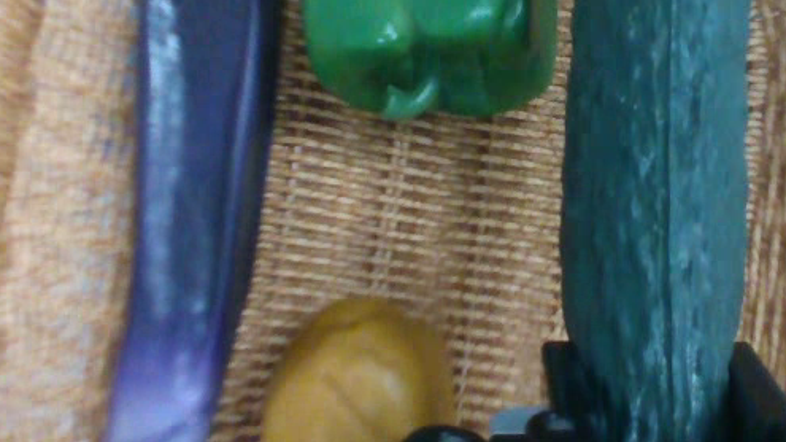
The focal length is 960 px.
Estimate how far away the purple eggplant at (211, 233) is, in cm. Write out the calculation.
Actual size ≈ 3.3 cm
Edges: (136, 227), (254, 237)
Size in pixels = √((254 - 136)² + (237 - 227)²) = 118 px
Distance from the camera = focal length · actual size / size in pixels = 960 · 3.3 / 118 = 26.8 cm
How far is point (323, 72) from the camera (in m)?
0.26
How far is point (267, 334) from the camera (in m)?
0.30
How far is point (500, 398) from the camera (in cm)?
29.7
